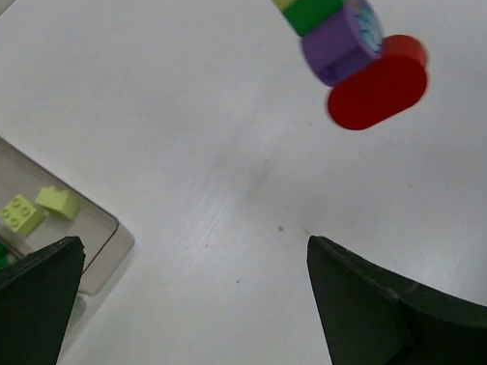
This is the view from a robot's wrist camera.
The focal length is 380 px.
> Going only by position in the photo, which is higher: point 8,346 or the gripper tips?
The gripper tips are higher in the photo.
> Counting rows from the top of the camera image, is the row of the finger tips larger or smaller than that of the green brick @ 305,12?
The row number is larger for the finger tips.
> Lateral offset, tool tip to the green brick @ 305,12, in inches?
Roughly 2.6in right for the green brick @ 305,12.
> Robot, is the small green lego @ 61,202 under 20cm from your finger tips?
no
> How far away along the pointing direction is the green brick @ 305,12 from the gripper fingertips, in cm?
Roughly 15.0cm ahead of the tips.
